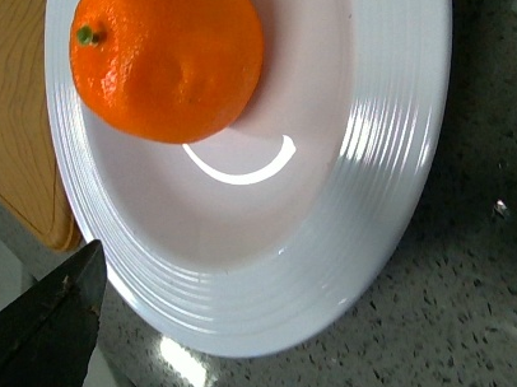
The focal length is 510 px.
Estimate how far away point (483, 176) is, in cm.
14.6
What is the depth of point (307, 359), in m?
0.199
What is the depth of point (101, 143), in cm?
24.2
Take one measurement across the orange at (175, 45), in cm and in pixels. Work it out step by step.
Real span ≈ 7.0 cm
Opposite edges: (77, 4), (257, 80)
Span in pixels = sqrt((257 - 77)^2 + (80 - 4)^2) = 195 px
